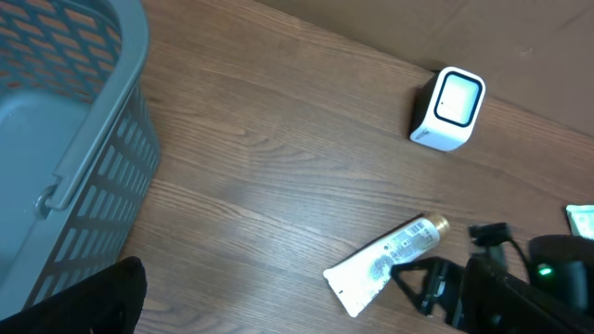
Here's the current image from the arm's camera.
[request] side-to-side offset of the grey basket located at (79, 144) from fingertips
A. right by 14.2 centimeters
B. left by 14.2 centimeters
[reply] B
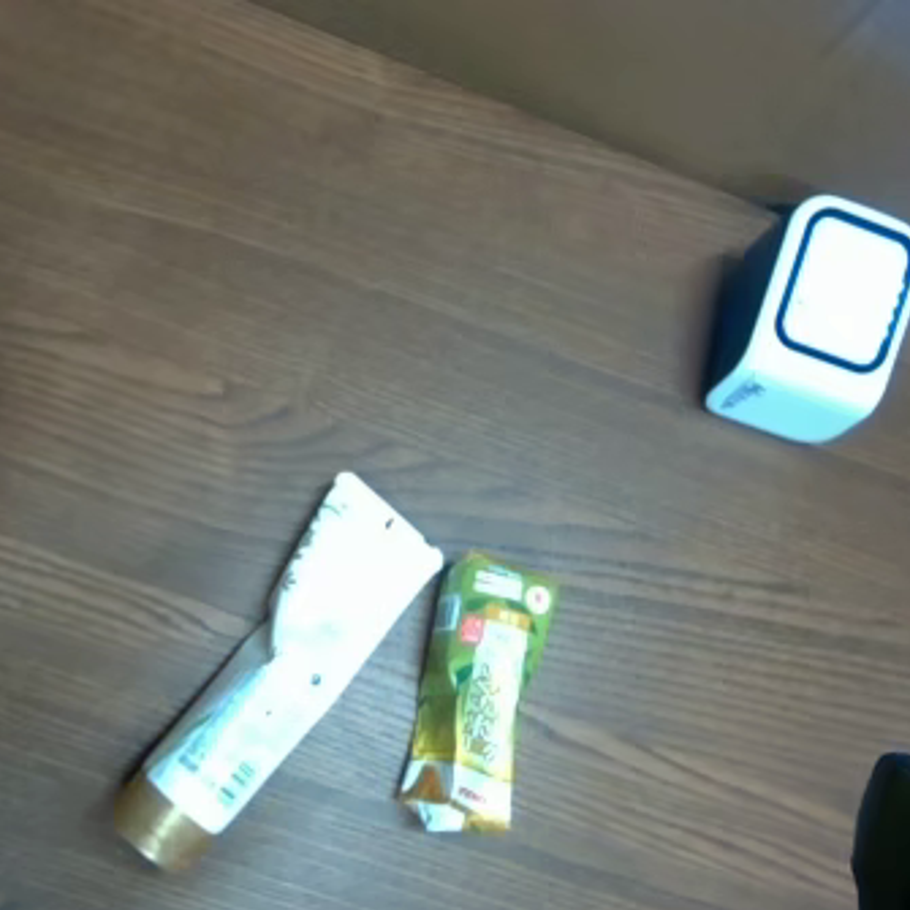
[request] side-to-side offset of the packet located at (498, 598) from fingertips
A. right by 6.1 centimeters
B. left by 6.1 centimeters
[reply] A
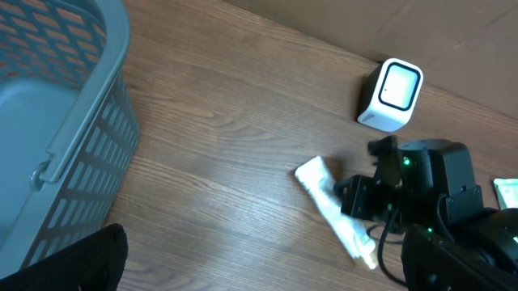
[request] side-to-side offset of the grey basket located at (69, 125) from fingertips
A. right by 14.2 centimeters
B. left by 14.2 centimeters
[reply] B
